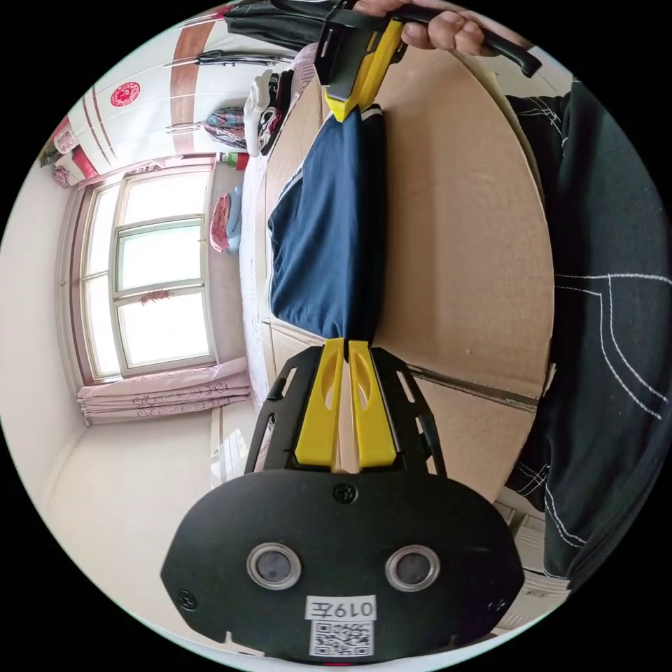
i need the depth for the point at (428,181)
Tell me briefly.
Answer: Estimated at 20.2 cm.
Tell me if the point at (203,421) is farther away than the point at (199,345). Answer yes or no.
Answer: No.
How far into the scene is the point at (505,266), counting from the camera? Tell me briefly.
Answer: Maybe 15.9 cm.
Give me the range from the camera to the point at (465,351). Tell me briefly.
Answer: Estimated at 22.0 cm.
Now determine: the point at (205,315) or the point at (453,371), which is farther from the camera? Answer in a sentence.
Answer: It's the point at (205,315).
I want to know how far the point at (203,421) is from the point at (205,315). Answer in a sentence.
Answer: They're about 222.3 cm apart.
